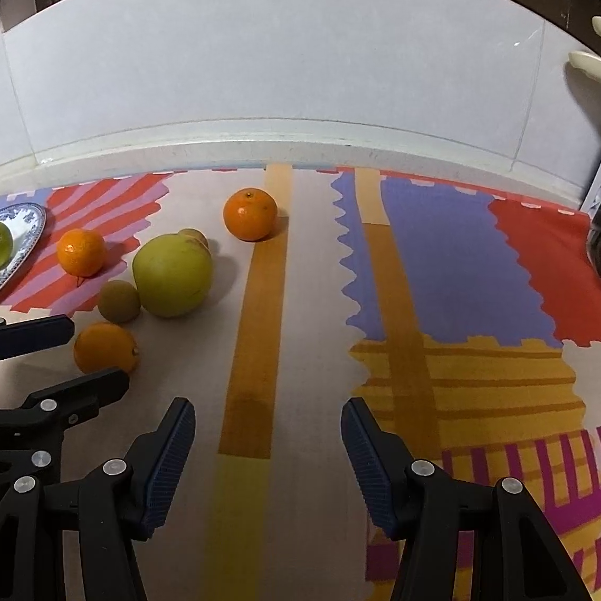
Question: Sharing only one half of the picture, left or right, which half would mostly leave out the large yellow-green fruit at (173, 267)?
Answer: right

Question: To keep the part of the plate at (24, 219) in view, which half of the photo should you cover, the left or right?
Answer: right

